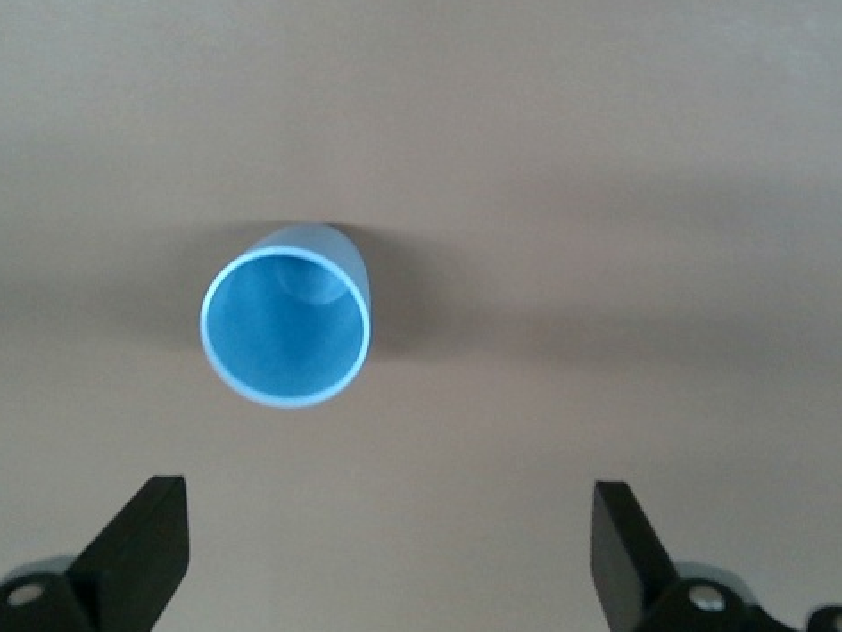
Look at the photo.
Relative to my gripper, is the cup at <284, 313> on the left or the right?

left

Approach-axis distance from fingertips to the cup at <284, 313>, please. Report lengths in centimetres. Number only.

24.4

